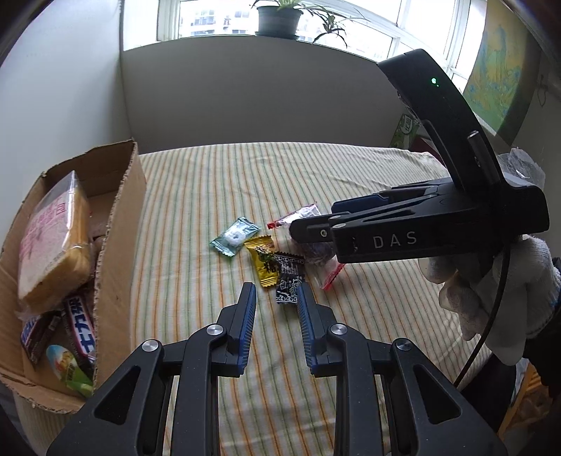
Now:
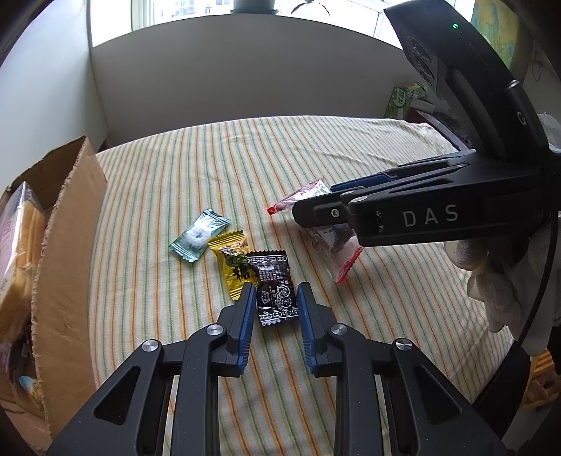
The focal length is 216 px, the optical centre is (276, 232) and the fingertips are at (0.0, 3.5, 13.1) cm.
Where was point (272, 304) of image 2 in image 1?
[287, 291]
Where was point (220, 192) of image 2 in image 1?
[251, 203]
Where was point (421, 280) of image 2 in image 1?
[409, 284]
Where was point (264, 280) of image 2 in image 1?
[287, 273]
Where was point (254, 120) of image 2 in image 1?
[277, 144]
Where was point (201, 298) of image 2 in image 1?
[237, 284]
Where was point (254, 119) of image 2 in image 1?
[277, 144]
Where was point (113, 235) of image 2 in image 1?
[156, 229]
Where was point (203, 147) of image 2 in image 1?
[234, 164]
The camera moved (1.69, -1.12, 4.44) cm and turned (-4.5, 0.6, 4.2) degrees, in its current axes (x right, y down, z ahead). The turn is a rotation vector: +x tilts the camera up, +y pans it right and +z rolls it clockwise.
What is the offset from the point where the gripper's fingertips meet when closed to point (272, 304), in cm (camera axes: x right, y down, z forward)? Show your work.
Same point in image 1: (287, 291)
Lens distortion: small
Without the rotation = (287, 291) rotated by (4.5, -0.6, -4.2) degrees = (288, 272)
Parallax in y = 272 − 304 = -32 px
Pixels from centre = 272 − 232 = 40 px
Depth = (focal length × move down − pixels from centre × move ahead) ÷ parallax = (216 × (-1.12) − 40 × 4.44) ÷ (-32) = (-241.92 − 177.6) ÷ (-32) = -419.52 ÷ (-32) = 13.1 cm
Right of the camera = (x − centre x) × depth ÷ focal length = (272 − 276) × 13.1 ÷ 216 = -0.2 cm
Down from the camera = (y − centre y) × depth ÷ focal length = (304 − 232) × 13.1 ÷ 216 = 4.4 cm
Offset = (right, down, depth) − fingertips = (-0.2, 4.4, 13.1) − (0.0, 3.5, 13.1) = (-0.2, 0.9, 0.0) cm
Would the fingertips close on that exact spot? maybe
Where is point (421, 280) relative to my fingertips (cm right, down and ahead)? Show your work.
Same point in image 1: (409, 284)
Lens distortion: large, but it mostly cancels out here
Without the rotation = (409, 284) rotated by (4.5, -0.6, -4.2) degrees = (407, 257)
Parallax in y = 257 − 280 = -23 px
Pixels from centre = 257 − 232 = 25 px
Depth = (focal length × move down − pixels from centre × move ahead) ÷ parallax = (216 × (-1.12) − 25 × 4.44) ÷ (-23) = (-241.92 − 111) ÷ (-23) = -352.92 ÷ (-23) = 15.3 cm
Right of the camera ≈ 12.5 cm
Down from the camera ≈ 4.1 cm
Offset = (right, down, depth) − fingertips = (12.5, 4.1, 15.3) − (0.0, 3.5, 13.1) = (12.5, 0.6, 2.2) cm
Would the fingertips close on that exact spot? no
